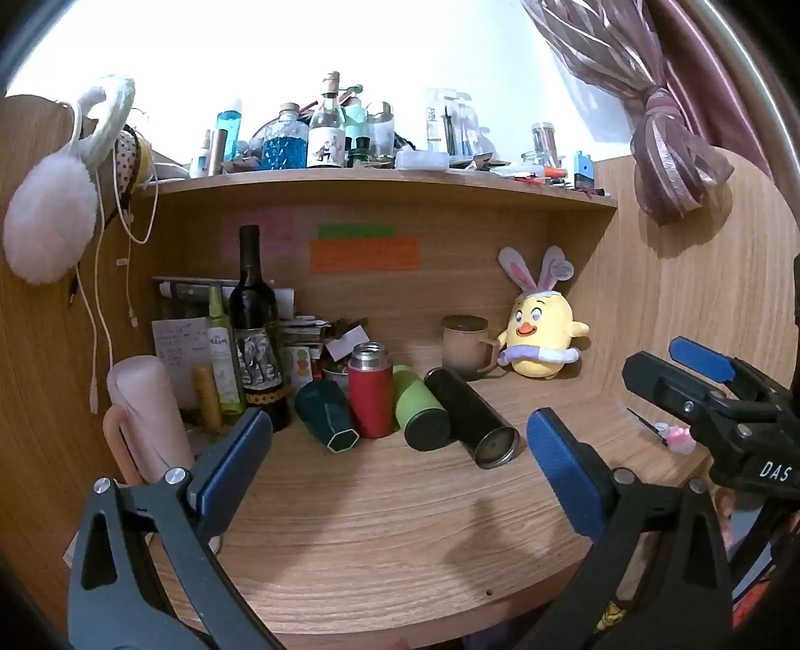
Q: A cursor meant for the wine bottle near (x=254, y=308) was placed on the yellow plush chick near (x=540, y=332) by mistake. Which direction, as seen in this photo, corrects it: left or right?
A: left
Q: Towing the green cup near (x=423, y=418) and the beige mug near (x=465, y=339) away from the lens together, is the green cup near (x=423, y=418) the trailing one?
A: yes
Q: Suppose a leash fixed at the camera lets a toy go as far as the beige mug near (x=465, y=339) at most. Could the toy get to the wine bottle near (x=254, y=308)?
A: yes
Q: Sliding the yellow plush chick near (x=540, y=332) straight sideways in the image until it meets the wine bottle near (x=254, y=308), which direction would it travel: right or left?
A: left
